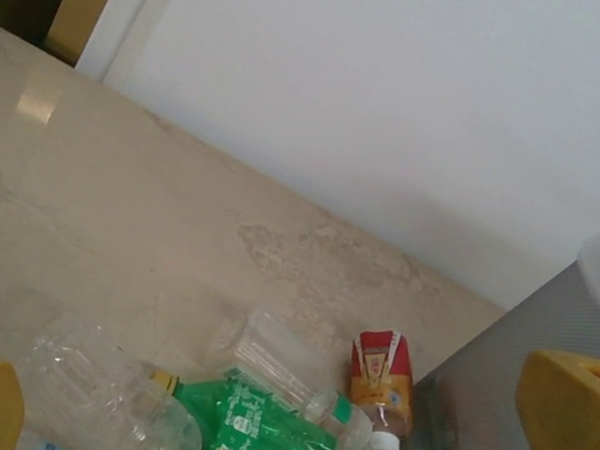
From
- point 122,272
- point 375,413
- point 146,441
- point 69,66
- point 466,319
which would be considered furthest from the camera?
point 466,319

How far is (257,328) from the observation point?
416 mm

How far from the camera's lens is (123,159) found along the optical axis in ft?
1.794

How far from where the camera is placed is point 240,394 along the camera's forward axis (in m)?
0.396

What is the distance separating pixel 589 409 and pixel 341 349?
51.3cm

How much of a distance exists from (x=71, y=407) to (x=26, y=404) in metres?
0.029

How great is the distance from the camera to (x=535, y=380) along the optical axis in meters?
0.092

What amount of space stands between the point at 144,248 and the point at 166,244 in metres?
0.028

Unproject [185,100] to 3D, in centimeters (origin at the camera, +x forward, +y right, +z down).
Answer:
(66.8, -15.8, -17.1)

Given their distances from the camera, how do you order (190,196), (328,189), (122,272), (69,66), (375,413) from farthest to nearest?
(328,189) > (69,66) > (190,196) > (375,413) > (122,272)

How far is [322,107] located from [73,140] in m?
0.330

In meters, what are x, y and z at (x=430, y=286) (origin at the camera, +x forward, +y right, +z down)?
(0.825, 0.207, 0.097)

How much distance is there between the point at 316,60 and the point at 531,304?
380mm

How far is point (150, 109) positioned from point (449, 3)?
40.8 centimetres

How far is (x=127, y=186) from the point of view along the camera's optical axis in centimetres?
52.2

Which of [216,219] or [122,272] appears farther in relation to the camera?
[216,219]

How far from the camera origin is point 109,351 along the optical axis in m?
0.323

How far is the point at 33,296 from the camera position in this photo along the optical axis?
375mm

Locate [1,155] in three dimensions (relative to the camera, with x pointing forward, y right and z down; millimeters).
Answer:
(439, -277, -64)

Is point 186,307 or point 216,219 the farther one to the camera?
point 216,219

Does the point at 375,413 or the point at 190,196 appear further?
the point at 190,196

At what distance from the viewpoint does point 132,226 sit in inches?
19.33

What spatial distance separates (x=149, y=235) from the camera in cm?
49.8
